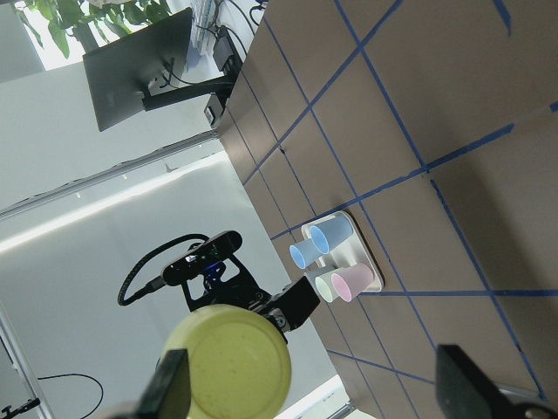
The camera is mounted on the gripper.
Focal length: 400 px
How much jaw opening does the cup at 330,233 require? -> approximately 2.5 inches
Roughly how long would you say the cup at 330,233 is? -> approximately 4.0 inches
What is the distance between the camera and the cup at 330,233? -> approximately 37.9 inches
